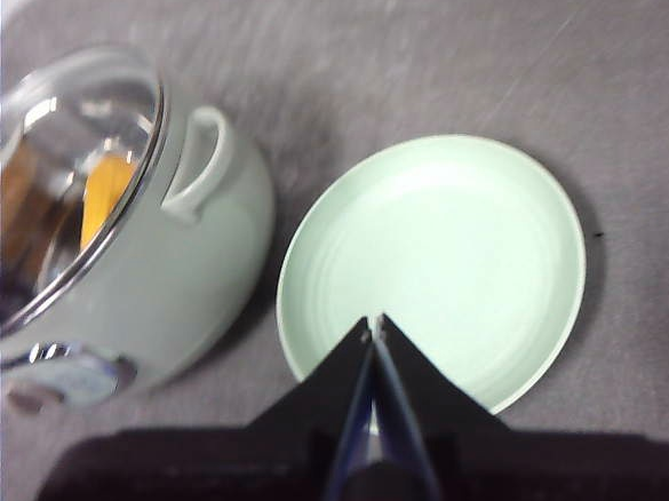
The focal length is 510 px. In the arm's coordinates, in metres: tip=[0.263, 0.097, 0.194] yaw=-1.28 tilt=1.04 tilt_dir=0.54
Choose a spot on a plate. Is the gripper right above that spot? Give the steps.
Plate: at (448, 233)
Spot straight below the gripper: (506, 466)
Offset right in the image ~ -0.015 m
Offset up in the image ~ 0.142 m
Image right, in the arm's axes = (cos(yaw), sin(yaw)) = (cos(-1.28), sin(-1.28)) = (0.287, -0.958)
Image up, in the arm's axes = (-sin(yaw), cos(yaw)) = (0.958, 0.287)
Move = offset right * image right + offset up * image up = -0.015 * (0.287, -0.958) + 0.142 * (0.958, 0.287) = (0.132, 0.055) m
Target = tip + move = (0.263, 0.097) + (0.132, 0.055) = (0.395, 0.152) m
Distance to move = sqrt(0.132**2 + 0.055**2) = 0.143 m
Lined up (within 0.02 m)? 0.143 >= 0.02, so no
